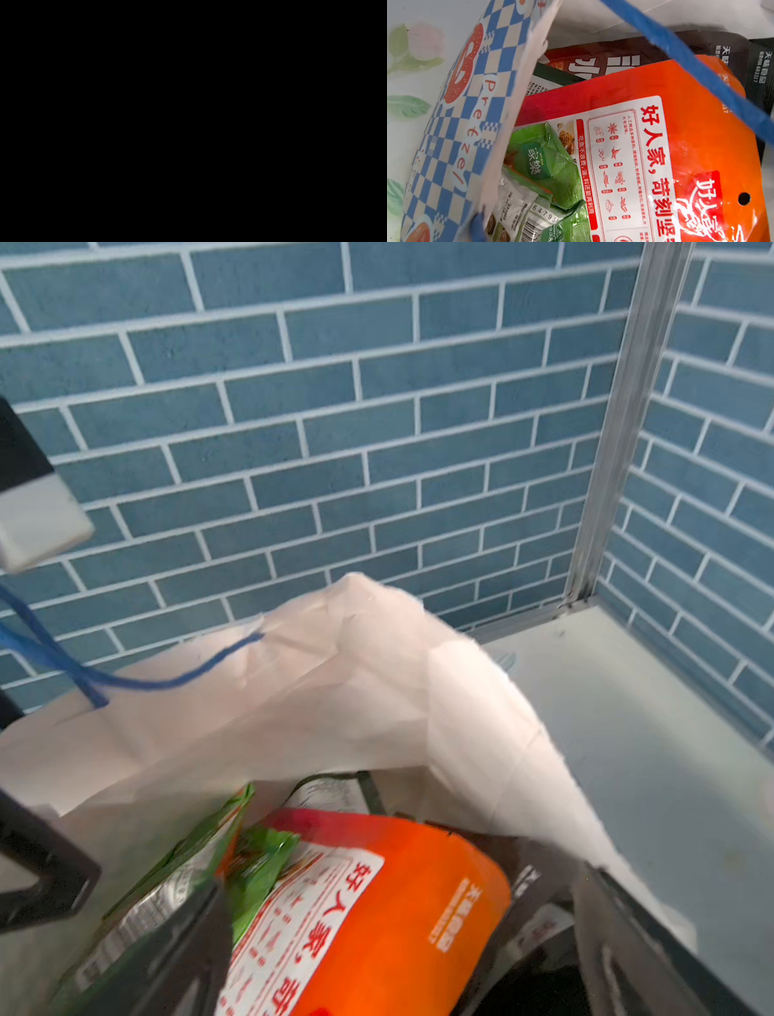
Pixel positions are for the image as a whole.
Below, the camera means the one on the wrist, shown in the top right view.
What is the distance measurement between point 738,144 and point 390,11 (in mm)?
384

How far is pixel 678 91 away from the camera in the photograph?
0.155 m

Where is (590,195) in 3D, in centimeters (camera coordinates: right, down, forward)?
(0.7, 4.5, 15.8)

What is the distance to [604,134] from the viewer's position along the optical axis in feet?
0.528

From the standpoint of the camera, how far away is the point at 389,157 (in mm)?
286

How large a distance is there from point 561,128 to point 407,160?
23.2 centimetres

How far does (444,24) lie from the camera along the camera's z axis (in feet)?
1.077

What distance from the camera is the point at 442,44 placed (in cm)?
32.5

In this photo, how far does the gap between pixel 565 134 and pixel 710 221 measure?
0.101m

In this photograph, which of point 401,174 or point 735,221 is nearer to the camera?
point 735,221

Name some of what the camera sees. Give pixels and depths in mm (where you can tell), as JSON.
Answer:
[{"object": "orange-red condiment packet", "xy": [673, 166], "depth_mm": 151}, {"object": "green packet", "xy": [551, 166]}]

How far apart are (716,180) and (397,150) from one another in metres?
0.329

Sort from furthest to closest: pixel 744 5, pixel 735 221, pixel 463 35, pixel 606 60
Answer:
pixel 463 35
pixel 606 60
pixel 744 5
pixel 735 221

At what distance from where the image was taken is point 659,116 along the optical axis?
0.155 m

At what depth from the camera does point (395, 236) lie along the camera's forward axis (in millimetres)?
279

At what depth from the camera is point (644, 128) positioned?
0.511ft

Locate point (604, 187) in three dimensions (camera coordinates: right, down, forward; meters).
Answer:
(0.015, 0.040, 0.157)

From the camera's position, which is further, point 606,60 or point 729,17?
point 606,60
